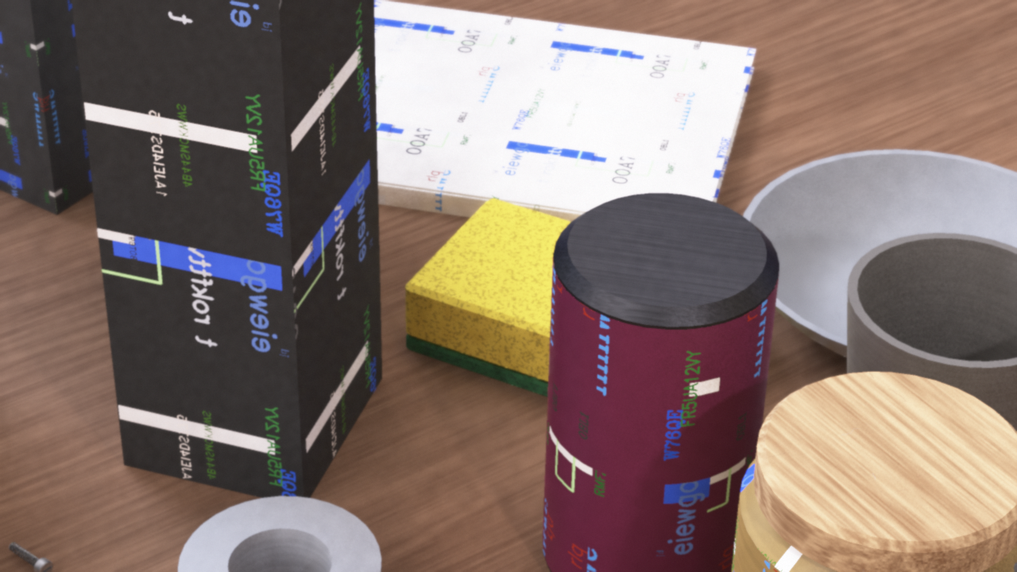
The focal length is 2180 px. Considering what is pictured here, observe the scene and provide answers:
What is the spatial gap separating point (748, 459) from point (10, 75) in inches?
13.39

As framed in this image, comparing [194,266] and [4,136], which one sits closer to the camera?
[194,266]

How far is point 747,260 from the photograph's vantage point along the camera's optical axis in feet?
2.066

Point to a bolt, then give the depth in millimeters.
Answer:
(31,558), 694 millimeters

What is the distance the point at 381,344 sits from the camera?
795 mm

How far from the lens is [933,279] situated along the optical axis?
0.689 metres

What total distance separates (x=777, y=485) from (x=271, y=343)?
0.195 m

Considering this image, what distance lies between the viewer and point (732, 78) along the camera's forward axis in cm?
93.3

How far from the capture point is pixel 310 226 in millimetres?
672

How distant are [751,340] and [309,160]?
5.69 inches

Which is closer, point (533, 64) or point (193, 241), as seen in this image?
point (193, 241)

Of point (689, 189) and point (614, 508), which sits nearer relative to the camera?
point (614, 508)

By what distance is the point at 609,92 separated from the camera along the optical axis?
92.2 centimetres

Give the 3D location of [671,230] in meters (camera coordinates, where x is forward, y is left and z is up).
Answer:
(0.641, -0.048, 0.016)

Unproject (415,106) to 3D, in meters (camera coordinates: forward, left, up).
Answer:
(0.910, 0.039, 0.075)

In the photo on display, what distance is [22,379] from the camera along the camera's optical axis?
774 mm

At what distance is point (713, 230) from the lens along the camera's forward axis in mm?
642

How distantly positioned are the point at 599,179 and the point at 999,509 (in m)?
0.345
